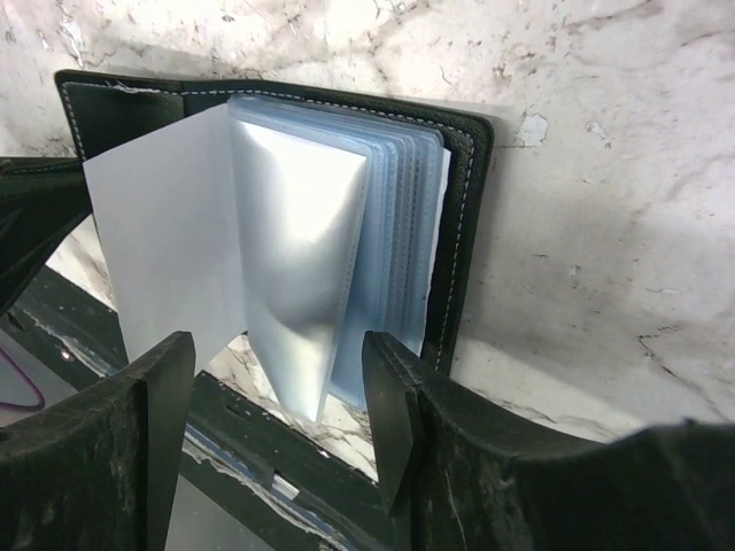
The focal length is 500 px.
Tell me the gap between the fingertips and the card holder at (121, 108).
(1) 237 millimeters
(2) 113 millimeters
(2)
